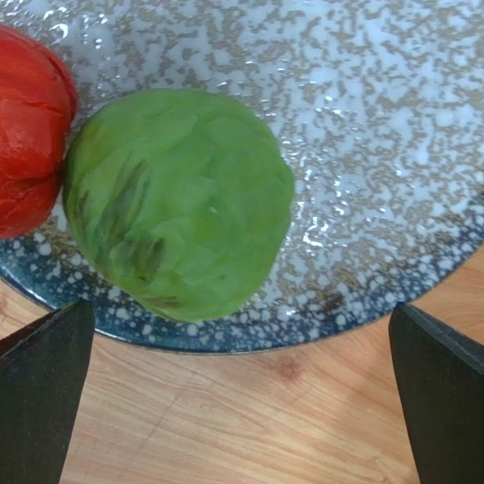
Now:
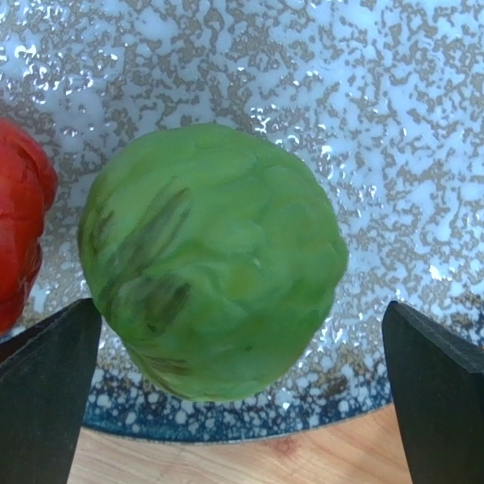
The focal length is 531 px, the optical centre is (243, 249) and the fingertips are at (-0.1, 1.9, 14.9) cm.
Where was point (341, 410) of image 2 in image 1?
[338, 323]
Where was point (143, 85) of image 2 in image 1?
[149, 21]
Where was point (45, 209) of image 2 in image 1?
[70, 114]
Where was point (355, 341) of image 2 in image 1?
[348, 260]
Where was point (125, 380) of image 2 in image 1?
[137, 302]
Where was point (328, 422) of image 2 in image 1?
[328, 335]
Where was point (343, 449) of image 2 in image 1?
[344, 374]
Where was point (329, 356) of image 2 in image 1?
[325, 274]
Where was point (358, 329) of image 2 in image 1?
[351, 248]
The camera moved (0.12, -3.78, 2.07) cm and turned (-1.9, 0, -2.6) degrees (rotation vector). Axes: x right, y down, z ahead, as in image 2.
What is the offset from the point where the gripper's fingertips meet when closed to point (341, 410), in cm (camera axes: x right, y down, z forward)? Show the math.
Match in image 1: (338, 323)
Lens distortion: small
Corrected for the turn = (338, 323) rotated by (1.9, 0, 2.6) degrees = (335, 309)
Disparity in y = 309 - 410 = -101 px
Pixels from centre = 309 - 249 = 60 px
Depth = (focal length * move down - pixels from centre * move ahead) / disparity = (531 * (-3.78) - 60 * 2.07) / (-101) = (-2007.18 - 124.2) / (-101) = -2131.38 / (-101) = 21.1 cm
Right of the camera = (x - centre x) * depth / focal length = (341 - 243) * 21.1 / 531 = 3.9 cm
Down from the camera = (y - centre y) * depth / focal length = (410 - 249) * 21.1 / 531 = 6.4 cm
From the fingertips = (right, down, depth) - fingertips = (3.9, 6.4, 21.1) - (-0.1, 1.9, 14.9) = (4.0, 4.5, 6.2) cm
Between the fingers? no
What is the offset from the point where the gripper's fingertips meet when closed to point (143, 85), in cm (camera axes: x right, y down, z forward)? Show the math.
Match in image 1: (149, 21)
Lens distortion: small
Corrected for the turn = (149, 21) rotated by (1.9, 0, 2.6) degrees = (159, -4)
Disparity in y = -4 - 85 = -89 px
Pixels from centre = -4 - 249 = -253 px
Depth = (focal length * move down - pixels from centre * move ahead) / disparity = (531 * (-3.78) - (-253) * 2.07) / (-89) = (-2007.18 - (-523.71)) / (-89) = -1483.47 / (-89) = 16.7 cm
Right of the camera = (x - centre x) * depth / focal length = (143 - 243) * 16.7 / 531 = -3.1 cm
Down from the camera = (y - centre y) * depth / focal length = (85 - 249) * 16.7 / 531 = -5.2 cm
From the fingertips = (right, down, depth) - fingertips = (-3.1, -5.2, 16.7) - (-0.1, 1.9, 14.9) = (-3.0, -7.1, 1.8) cm
Between the fingers? no
